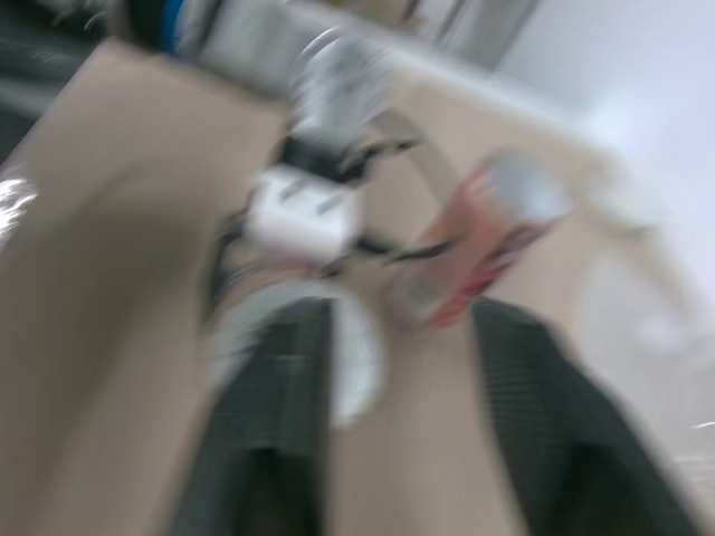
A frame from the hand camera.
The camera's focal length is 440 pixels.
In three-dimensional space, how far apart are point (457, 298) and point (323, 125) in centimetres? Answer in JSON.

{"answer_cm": 17.6}

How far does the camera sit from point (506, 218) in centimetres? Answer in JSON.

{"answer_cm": 29.2}

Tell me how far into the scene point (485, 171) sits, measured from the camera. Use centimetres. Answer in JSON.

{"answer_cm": 30.2}

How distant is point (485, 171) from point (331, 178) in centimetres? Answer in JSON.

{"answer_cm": 11.7}

